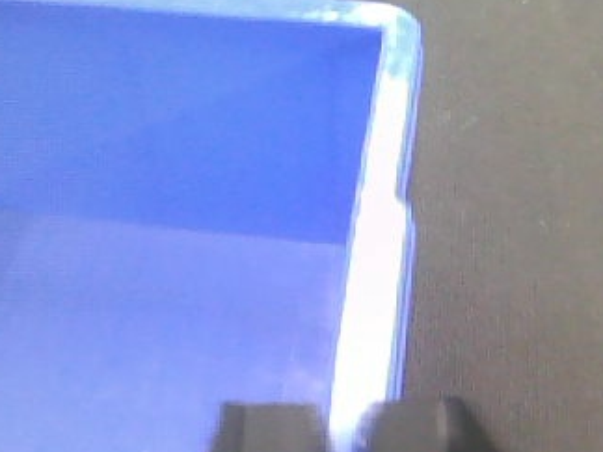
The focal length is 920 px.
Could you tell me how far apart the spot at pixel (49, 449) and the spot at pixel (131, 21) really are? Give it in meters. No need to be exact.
0.22
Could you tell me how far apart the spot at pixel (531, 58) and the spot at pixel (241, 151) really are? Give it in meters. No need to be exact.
0.30
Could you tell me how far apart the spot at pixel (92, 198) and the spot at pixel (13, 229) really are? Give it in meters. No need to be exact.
0.06
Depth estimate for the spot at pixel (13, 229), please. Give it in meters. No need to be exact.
0.54
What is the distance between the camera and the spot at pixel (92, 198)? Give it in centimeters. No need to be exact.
52
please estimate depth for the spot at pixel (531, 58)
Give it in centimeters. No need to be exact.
66
